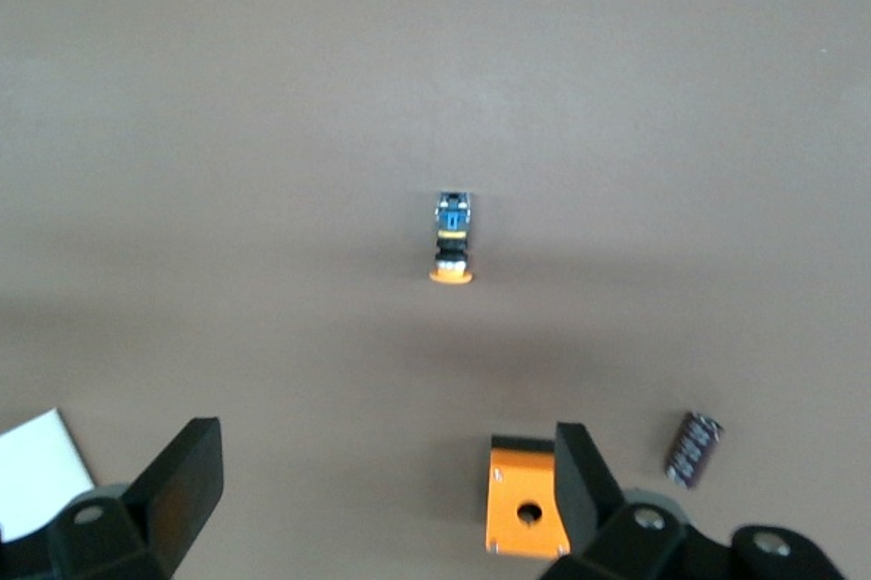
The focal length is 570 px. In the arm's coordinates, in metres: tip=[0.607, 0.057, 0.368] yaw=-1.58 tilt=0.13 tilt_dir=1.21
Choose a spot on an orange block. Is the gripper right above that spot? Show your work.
Orange block: at (523, 522)
Going straight down, the gripper lands at: (463, 269)
Offset right in the image ≈ 0.053 m
Offset up in the image ≈ -0.216 m
Image right, in the arm's axes = (cos(yaw), sin(yaw)) = (cos(-1.58), sin(-1.58)) = (-0.009, -1.000)
Image up, in the arm's axes = (-sin(yaw), cos(yaw)) = (1.000, -0.009)
Move = offset right × image right + offset up × image up = 0.053 × (-0.009, -1.000) + (-0.216) × (1.000, -0.009) = (-0.216, -0.051) m
New position = tip + move = (0.607, 0.057) + (-0.216, -0.051) = (0.391, 0.006) m
Length of the move = √((-0.216)² + (-0.051)²) = 0.222 m
Lined up (within 0.02 m)? 0.222 ≥ 0.02, so no
